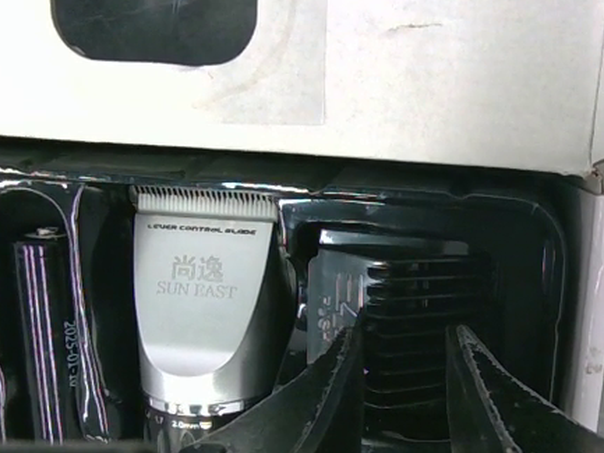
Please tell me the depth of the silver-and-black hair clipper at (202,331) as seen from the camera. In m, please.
0.162m
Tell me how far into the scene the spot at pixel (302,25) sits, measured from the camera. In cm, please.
12.8cm
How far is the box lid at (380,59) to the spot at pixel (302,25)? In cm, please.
1.8cm
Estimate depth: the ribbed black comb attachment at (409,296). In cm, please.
14.0cm
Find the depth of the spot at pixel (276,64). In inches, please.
5.2in
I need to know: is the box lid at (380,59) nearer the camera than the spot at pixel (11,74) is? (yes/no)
Yes
